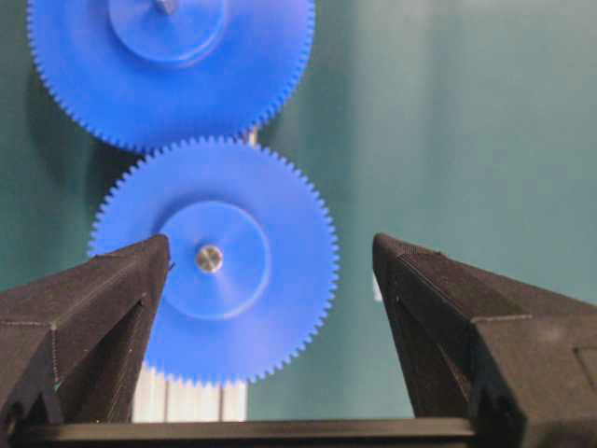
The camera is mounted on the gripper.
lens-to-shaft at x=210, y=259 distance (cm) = 27.3
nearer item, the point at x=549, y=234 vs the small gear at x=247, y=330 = small gear at x=247, y=330
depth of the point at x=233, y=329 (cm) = 28.3
